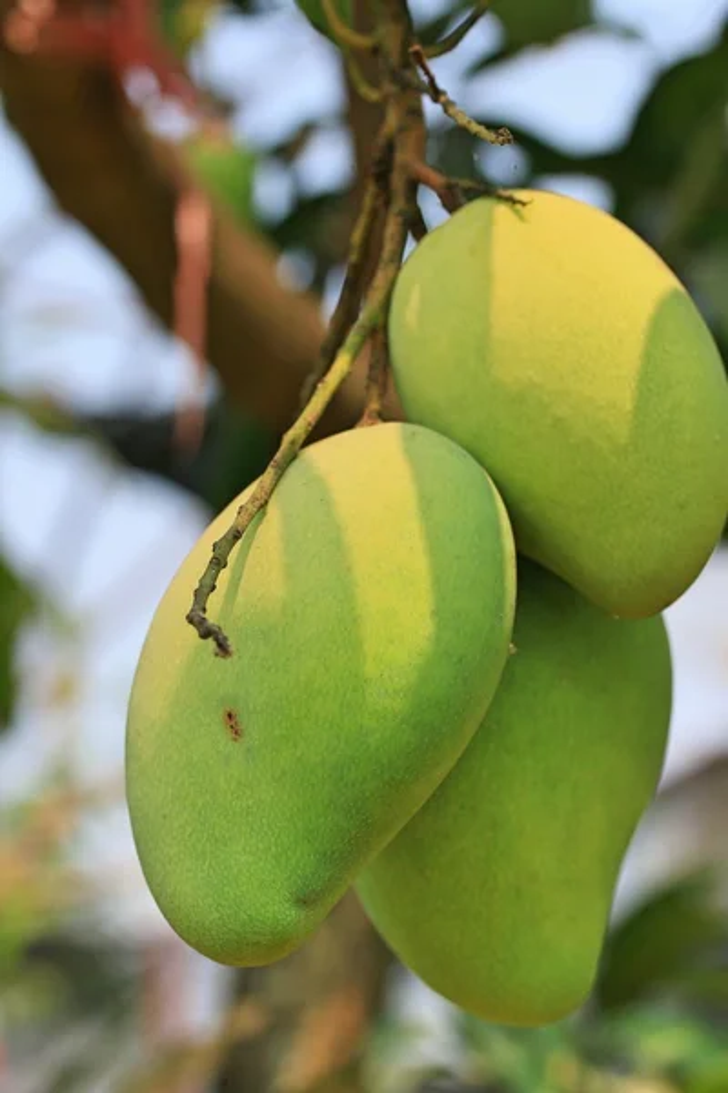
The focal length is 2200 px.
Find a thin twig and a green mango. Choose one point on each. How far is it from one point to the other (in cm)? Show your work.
Thin twig: at (304, 418), depth ≈ 48.5 cm
Green mango: at (315, 687), depth ≈ 44.6 cm
Difference across the image ≈ 5.7 cm
Depth difference = 48.5 − 44.6 = 3.9 cm
Total distance = √(difference across the image² + depth difference²) = √(5.7² + 3.9²) = 6.9 cm
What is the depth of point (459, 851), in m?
0.511
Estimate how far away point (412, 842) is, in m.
0.514
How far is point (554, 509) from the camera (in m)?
0.488
